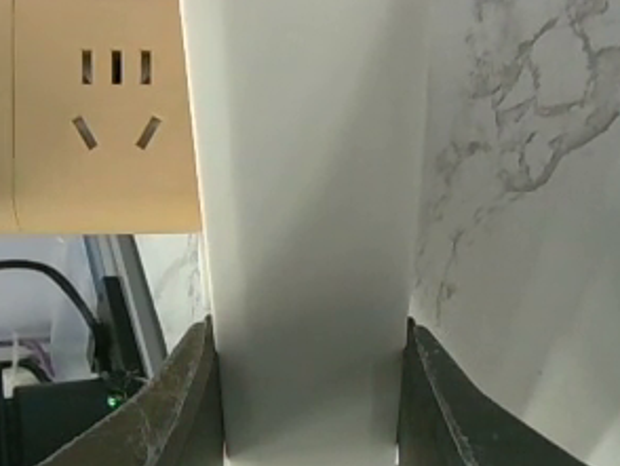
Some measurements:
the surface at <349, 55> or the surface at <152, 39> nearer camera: The surface at <349, 55>.
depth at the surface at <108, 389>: 46.7 centimeters.
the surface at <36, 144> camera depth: 18.0 centimeters.
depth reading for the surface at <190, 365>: 12.0 centimeters.
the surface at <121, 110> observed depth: 18.2 centimeters.
